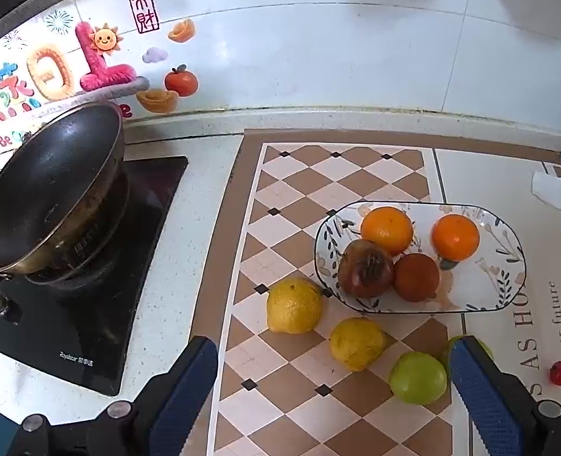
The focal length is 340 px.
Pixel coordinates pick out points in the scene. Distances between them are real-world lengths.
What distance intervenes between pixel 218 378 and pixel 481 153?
1.797 feet

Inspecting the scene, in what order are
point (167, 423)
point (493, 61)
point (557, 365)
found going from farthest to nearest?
point (493, 61)
point (557, 365)
point (167, 423)

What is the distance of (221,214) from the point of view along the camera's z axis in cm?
50.1

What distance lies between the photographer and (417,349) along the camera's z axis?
13.79 inches

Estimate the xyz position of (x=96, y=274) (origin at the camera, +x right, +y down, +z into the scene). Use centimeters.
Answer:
(-28.3, 6.5, 46.0)

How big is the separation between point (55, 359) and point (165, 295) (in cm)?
21.1

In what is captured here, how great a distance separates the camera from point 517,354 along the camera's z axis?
319mm

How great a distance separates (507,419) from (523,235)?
0.47m

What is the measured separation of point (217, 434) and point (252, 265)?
219mm

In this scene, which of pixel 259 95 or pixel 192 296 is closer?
pixel 192 296

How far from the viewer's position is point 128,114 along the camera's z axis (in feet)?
1.98

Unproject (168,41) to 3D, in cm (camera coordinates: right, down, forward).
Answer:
(-19.0, -29.9, 46.8)

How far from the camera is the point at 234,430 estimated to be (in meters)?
0.33

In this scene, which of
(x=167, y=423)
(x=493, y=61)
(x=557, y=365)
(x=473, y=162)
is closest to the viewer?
(x=167, y=423)

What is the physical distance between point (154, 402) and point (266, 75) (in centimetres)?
52.6

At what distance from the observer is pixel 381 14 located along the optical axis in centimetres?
39.6

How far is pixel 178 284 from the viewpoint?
0.44 m

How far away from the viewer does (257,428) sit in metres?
0.33

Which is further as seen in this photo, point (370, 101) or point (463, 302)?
point (370, 101)

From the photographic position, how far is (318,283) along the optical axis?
0.42m

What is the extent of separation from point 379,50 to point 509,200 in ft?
1.03

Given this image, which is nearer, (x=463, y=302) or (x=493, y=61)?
(x=463, y=302)

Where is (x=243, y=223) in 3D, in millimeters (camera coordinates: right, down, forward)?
(-54, -7, 487)
